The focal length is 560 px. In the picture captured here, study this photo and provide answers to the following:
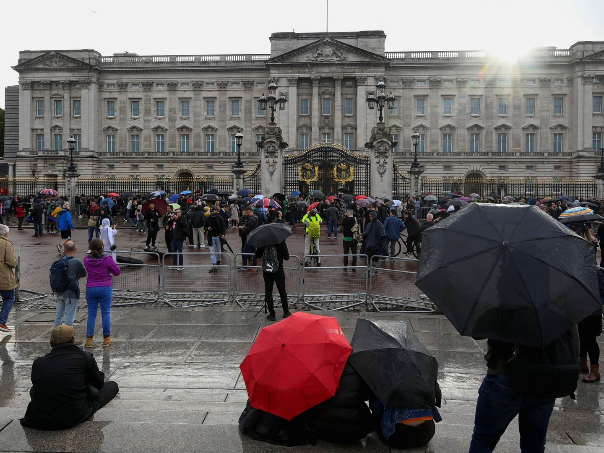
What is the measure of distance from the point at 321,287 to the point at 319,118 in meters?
51.6

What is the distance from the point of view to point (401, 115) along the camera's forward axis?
6136 cm

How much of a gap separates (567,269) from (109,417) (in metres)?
4.35

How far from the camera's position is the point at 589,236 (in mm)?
8637

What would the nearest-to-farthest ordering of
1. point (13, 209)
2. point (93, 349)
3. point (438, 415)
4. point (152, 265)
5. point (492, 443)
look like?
point (492, 443) → point (438, 415) → point (93, 349) → point (152, 265) → point (13, 209)

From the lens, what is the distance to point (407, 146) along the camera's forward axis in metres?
61.1

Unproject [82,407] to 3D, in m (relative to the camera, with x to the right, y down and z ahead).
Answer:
(-2.08, 1.72, 5.32)

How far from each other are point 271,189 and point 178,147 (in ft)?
114

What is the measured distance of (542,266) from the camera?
12.2ft

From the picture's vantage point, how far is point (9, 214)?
3638cm

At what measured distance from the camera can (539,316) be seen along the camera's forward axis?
3593mm

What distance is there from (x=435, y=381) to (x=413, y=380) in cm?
36

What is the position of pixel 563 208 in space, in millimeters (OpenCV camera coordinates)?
(13650, -952, 29385)

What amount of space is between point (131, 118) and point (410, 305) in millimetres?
58951

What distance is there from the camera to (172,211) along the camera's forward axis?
65.4 feet

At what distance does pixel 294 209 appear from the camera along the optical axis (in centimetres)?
2698

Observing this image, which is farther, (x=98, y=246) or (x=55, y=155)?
(x=55, y=155)

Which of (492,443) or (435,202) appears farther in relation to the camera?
(435,202)

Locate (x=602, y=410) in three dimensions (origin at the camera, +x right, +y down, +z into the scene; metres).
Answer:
(3.20, 1.96, 6.02)

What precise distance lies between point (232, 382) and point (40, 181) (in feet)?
147

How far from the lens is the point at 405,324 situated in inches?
209

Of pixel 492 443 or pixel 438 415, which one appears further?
pixel 438 415

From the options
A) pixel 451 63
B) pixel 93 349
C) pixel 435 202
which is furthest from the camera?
pixel 451 63
